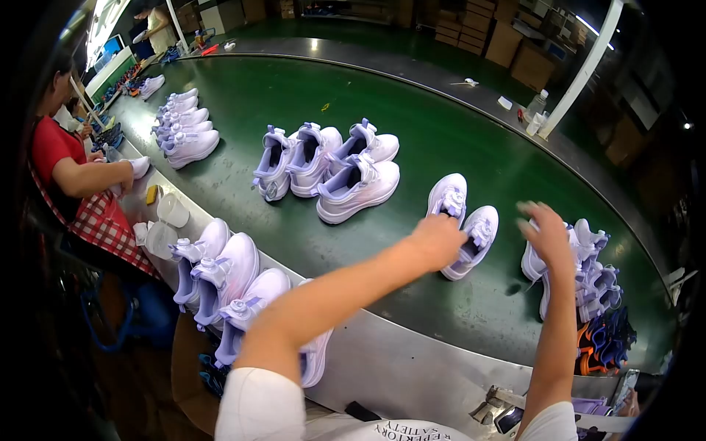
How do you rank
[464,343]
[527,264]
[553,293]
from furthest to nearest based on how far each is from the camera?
[527,264] > [464,343] > [553,293]

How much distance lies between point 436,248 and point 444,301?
0.256 meters

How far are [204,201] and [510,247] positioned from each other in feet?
2.894

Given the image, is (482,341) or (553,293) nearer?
(553,293)

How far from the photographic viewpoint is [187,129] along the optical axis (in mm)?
567

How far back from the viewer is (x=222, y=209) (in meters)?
0.540

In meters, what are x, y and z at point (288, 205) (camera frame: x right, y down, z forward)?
(-0.181, -0.019, 0.554)

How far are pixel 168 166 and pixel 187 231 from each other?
0.339 meters

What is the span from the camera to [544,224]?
0.864ft

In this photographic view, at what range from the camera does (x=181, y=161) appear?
0.566 metres

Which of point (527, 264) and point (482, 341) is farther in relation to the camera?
point (527, 264)

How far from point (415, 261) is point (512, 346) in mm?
429

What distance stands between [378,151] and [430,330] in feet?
1.405

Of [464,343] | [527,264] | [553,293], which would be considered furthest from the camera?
[527,264]

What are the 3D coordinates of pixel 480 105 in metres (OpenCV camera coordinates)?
(0.489, -0.437, 0.750)

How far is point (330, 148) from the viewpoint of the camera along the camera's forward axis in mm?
547

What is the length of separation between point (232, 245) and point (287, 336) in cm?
32.0

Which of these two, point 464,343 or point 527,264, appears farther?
point 527,264

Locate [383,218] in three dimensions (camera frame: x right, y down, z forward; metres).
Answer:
(0.058, 0.012, 0.561)

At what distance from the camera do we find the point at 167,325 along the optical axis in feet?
2.339

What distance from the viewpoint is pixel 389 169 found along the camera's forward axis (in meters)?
0.537

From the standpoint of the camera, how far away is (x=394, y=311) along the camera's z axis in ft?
1.465

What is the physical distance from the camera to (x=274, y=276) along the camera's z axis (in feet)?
1.363
